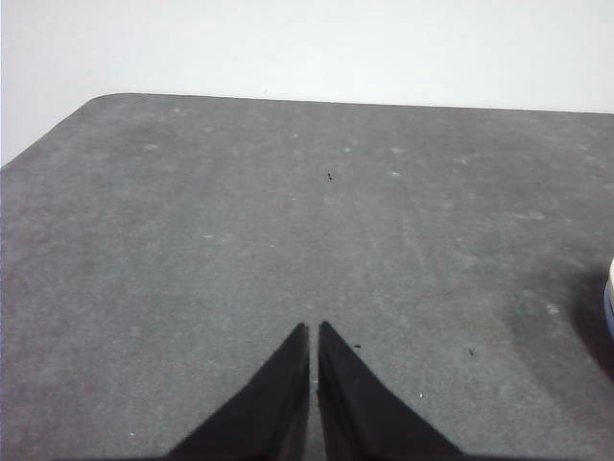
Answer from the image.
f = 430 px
the point at [383, 348] camera distance: 27.3 cm.
the point at [27, 168] camera distance: 45.1 cm.
the point at [402, 143] camera distance: 57.5 cm.
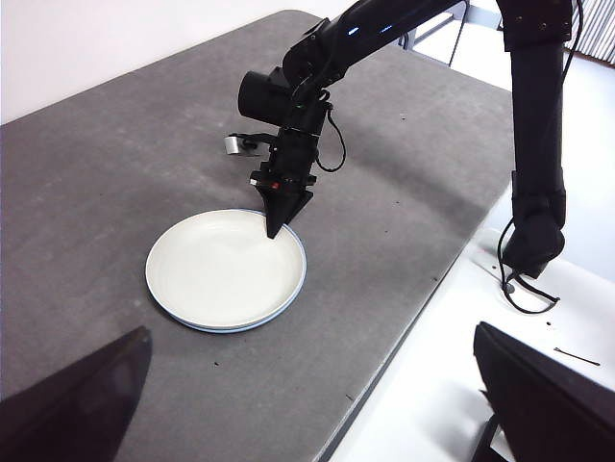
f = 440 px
the point at [417, 294] camera distance: 60.3 cm.
the point at [175, 114] camera distance: 85.0 cm.
the point at [297, 162] camera distance: 59.4 cm.
